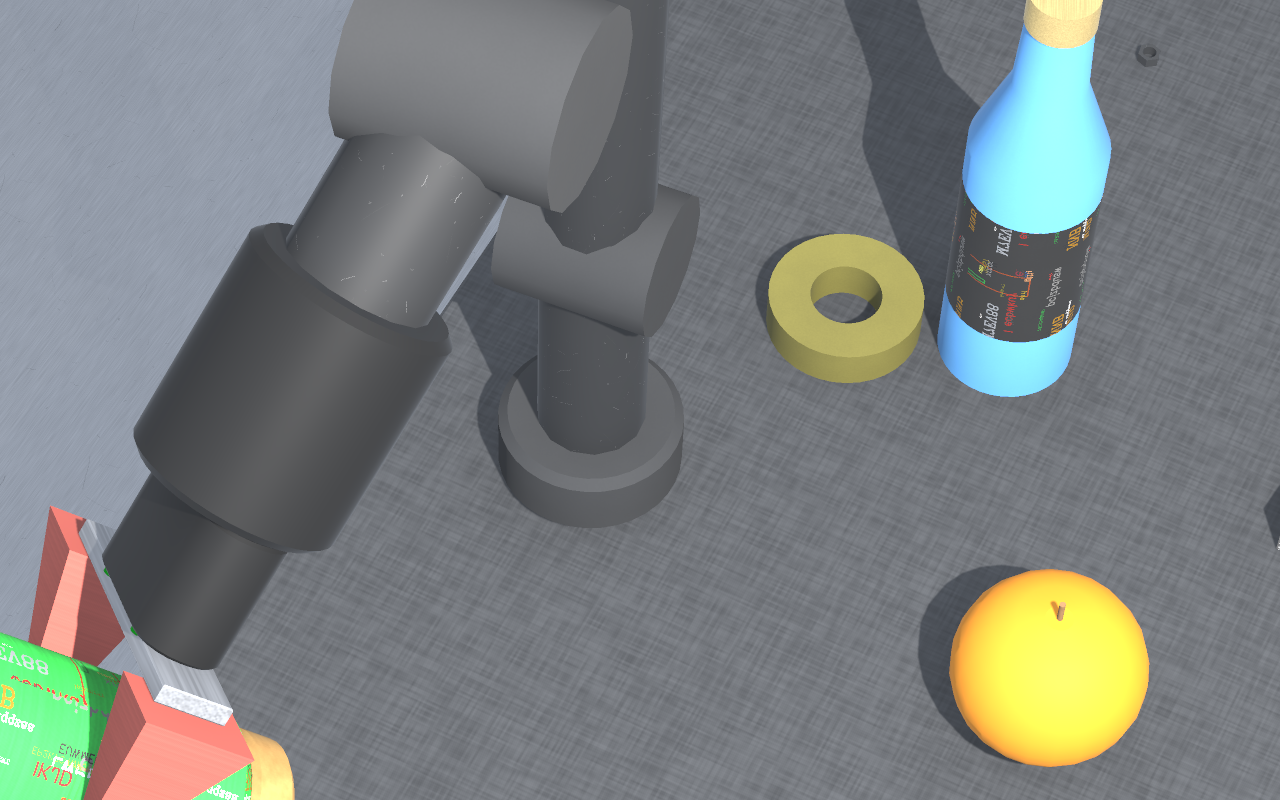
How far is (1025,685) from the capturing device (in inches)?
58.89

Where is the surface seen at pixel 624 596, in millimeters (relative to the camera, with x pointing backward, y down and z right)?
(-1592, 83, -7)

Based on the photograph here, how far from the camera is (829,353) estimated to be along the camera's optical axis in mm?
1648

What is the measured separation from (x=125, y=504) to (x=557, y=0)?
64.91 inches

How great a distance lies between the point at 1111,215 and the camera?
172.3 centimetres

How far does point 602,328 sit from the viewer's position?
152.2cm

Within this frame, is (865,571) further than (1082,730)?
Yes

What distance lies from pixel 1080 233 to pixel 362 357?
603 mm

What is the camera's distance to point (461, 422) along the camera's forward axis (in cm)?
164.4

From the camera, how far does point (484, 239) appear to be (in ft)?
9.117

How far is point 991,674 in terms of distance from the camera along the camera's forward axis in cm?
150.3

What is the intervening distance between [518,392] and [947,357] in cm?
19.6

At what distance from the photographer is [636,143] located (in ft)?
4.716

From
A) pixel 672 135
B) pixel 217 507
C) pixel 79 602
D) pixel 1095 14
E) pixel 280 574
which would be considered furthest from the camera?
pixel 672 135

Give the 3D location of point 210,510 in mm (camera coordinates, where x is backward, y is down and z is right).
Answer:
(-1049, 31, -120)

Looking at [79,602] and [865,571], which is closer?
[79,602]

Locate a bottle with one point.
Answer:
[1027,210]

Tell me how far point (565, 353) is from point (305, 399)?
50.5cm
